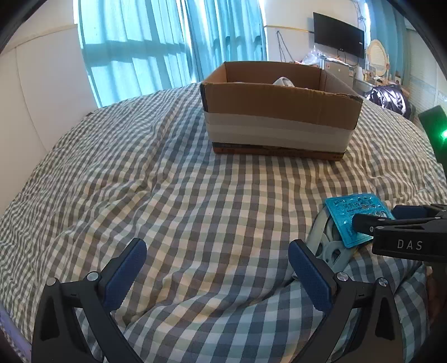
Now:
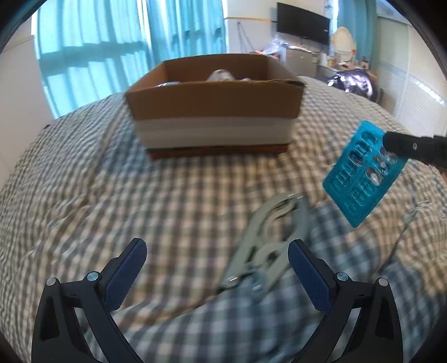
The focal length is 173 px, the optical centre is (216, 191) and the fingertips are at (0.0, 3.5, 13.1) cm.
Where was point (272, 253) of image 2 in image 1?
[336, 250]
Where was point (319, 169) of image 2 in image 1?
[367, 179]
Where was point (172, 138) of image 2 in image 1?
[242, 134]
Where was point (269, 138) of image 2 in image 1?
[328, 146]
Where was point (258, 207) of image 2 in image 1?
[321, 209]
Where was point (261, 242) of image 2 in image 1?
[326, 240]
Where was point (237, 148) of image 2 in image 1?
[300, 152]
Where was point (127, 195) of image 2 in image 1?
[193, 184]
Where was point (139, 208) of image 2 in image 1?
[207, 198]
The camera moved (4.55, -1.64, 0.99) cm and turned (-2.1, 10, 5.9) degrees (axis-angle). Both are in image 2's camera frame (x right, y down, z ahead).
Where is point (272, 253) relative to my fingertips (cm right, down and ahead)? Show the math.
Same point in image 1: (336, 250)
Lens distortion: too large to triangulate
Depth ~ 14.0 cm
Right of the camera ~ 4.9 cm
Down from the camera ~ 5.5 cm
From the fingertips = (right, down, depth) - fingertips = (4.9, 5.5, 14.0) - (0.0, 3.5, 13.1) = (4.9, 2.0, 0.9) cm
If I closed now, would that point be between the fingertips? no
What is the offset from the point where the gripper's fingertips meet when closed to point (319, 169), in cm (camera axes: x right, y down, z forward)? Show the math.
Same point in image 1: (367, 179)
Lens distortion: too large to triangulate
Depth ~ 21.2 cm
Right of the camera ~ 14.5 cm
Down from the camera ~ -3.1 cm
From the fingertips = (right, down, depth) - fingertips = (14.5, -3.1, 21.2) - (0.0, 3.5, 13.1) = (14.5, -6.6, 8.1) cm
If I closed now, would that point be between the fingertips? no
